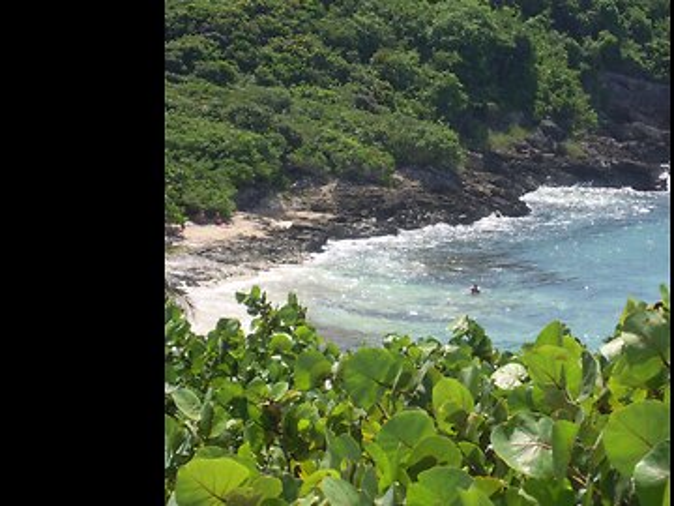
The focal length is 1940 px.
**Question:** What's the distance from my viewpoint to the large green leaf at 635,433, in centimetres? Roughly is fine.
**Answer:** 413

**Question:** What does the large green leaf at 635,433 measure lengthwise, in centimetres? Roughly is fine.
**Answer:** 17

